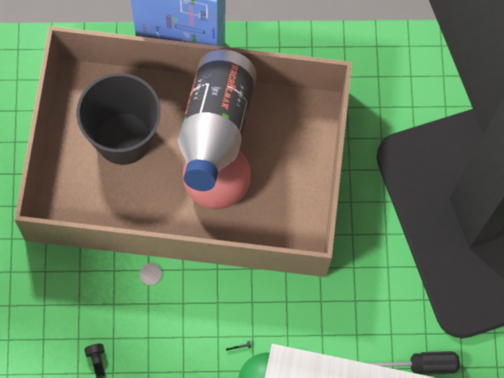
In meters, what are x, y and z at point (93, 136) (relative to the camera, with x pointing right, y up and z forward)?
(-0.158, 0.052, 1.379)

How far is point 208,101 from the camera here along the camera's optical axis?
1.30 metres

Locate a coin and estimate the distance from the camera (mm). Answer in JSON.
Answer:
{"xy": [150, 274], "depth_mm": 1366}

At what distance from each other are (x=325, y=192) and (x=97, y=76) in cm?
26.3

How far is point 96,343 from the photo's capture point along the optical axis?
1.33 metres

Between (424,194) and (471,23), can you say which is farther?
(424,194)

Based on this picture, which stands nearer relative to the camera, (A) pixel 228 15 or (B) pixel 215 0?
(B) pixel 215 0

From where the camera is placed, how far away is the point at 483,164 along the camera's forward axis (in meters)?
1.24

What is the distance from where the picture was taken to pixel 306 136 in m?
1.41

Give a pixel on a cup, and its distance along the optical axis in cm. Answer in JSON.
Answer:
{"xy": [119, 116], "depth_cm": 141.0}

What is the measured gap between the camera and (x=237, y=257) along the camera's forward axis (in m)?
1.34

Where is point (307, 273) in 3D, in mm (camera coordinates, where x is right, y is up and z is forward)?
(55, -83, 1367)

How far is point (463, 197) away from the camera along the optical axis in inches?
52.63

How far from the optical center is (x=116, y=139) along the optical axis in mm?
1402

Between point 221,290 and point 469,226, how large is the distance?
0.25 metres

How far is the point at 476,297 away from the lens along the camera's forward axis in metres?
1.36

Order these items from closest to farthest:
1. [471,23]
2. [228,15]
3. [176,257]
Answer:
[471,23] < [176,257] < [228,15]

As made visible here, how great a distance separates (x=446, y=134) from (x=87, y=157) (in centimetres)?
36.5

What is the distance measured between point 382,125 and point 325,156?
0.07 metres
